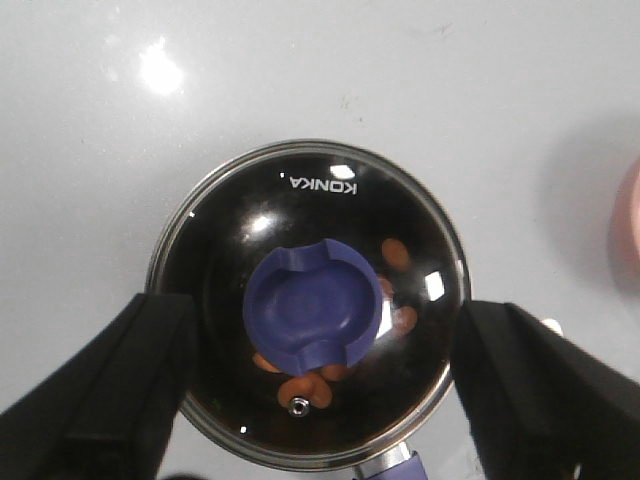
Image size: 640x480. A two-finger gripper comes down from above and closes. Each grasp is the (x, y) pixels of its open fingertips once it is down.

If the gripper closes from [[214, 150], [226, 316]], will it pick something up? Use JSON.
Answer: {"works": false, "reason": "slips"}

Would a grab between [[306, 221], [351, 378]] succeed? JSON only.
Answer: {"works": true}

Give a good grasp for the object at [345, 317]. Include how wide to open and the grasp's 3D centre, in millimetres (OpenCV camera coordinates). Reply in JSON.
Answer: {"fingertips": [[232, 282], [398, 317]], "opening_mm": 83, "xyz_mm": [-3, 40, 239]}

